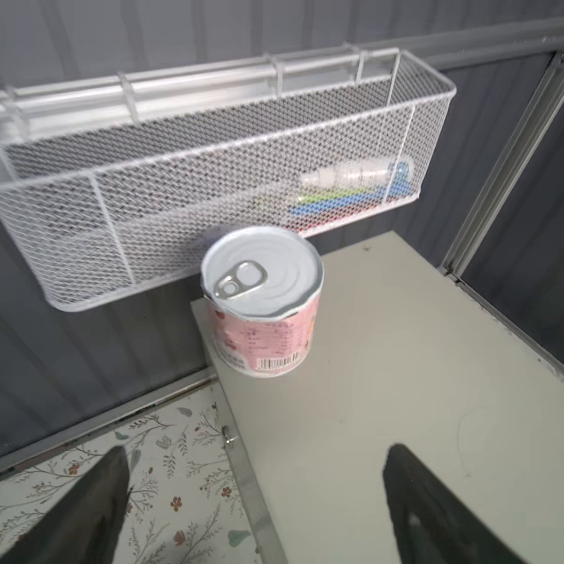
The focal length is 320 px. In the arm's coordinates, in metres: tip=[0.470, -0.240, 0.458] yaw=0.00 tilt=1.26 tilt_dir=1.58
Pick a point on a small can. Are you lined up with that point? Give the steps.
Small can: at (263, 271)
Going straight down, the gripper lands at: (258, 532)
Offset right in the image ≈ 0.005 m
Offset up in the image ≈ 0.112 m
Image right, in the arm's axes = (cos(yaw), sin(yaw)) = (cos(0.00), sin(0.00)) = (1.000, 0.000)
Image up, in the arm's axes = (-sin(yaw), cos(yaw)) = (0.000, 1.000)
Move = offset right × image right + offset up × image up = 0.005 × (1.000, 0.000) + 0.112 × (0.000, 1.000) = (0.005, 0.112) m
New position = tip + move = (0.470, -0.240) + (0.005, 0.112) = (0.475, -0.128) m
Length of the move = √(0.005² + 0.112²) = 0.112 m
Lined up (within 0.02 m)? 0.112 ≥ 0.02, so no
